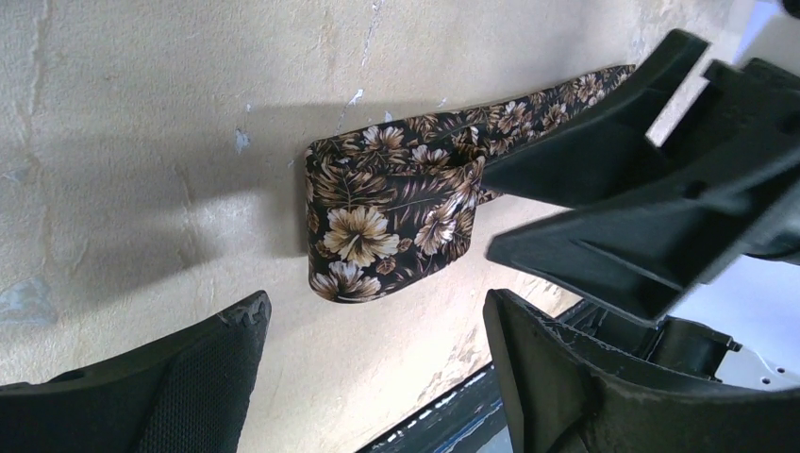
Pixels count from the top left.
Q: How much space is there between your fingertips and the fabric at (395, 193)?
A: 3.8 centimetres
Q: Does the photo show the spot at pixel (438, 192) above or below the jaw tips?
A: above
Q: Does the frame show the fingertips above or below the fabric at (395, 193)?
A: below
